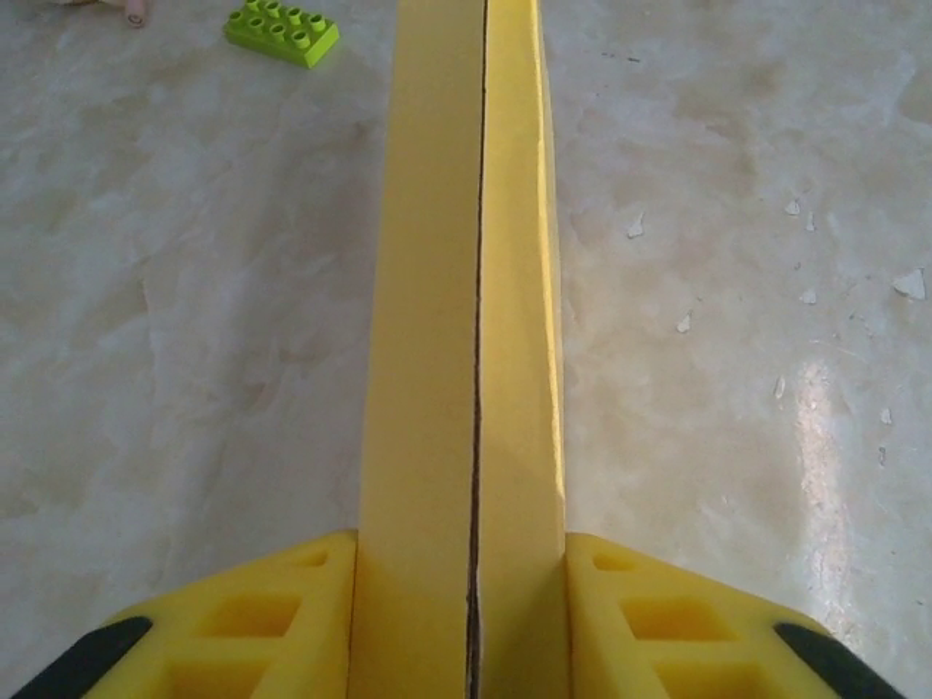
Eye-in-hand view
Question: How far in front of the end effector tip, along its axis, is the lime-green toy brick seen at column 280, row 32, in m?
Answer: 0.304

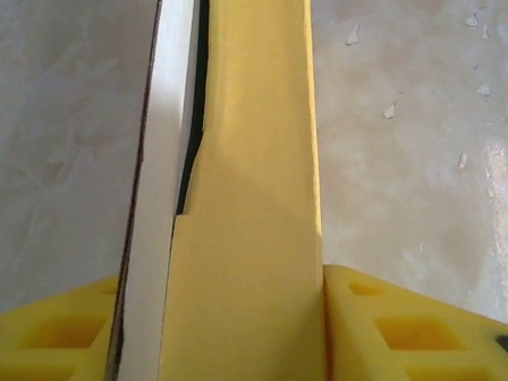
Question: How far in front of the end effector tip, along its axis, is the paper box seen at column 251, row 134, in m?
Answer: 0.014

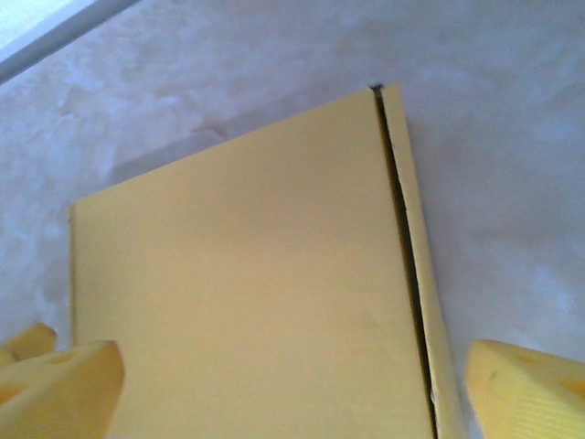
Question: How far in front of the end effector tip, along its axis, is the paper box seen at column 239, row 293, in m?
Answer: 0.054

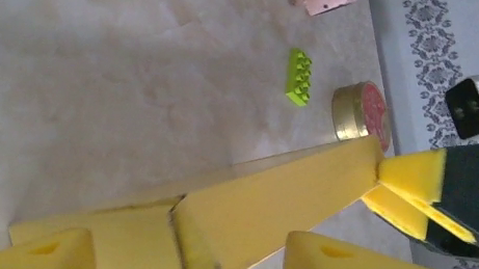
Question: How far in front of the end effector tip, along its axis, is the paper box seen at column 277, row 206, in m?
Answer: 0.068

